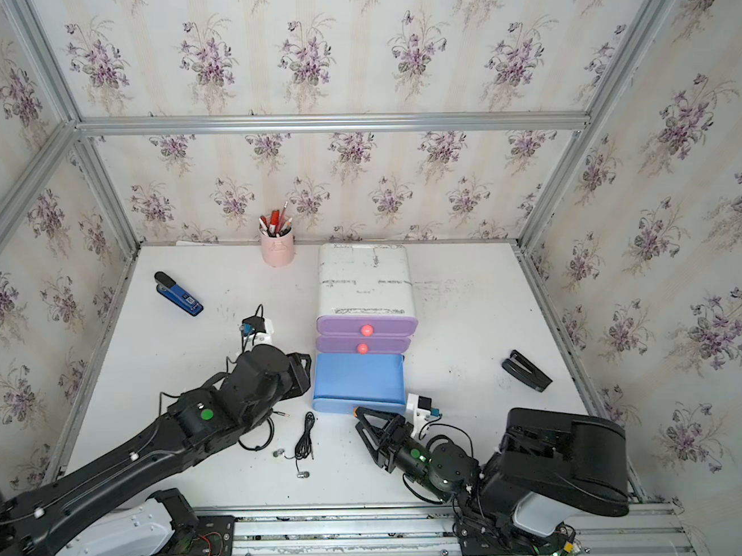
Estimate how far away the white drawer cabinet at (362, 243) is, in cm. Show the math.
Actual size ≈ 18.9 cm
Edge pixels: (319, 243), (405, 243)
Apparent size = 405 − 319 = 86 px
Focal length ≈ 410 px
Distance from the camera = focal length × actual size / apparent size = 410 × 18.9 / 86 = 90.1 cm
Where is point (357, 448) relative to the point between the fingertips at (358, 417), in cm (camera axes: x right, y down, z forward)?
0.4, 8.2, 5.6
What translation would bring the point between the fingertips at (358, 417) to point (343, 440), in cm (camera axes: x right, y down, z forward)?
-2.3, 7.1, 7.2
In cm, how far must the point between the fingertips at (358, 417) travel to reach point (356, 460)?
11.1
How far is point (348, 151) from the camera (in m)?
1.062
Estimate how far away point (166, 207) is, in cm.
116.9
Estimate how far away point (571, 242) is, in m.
1.073
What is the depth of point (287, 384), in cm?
57.0
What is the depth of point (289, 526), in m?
0.765
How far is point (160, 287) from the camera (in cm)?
110.9
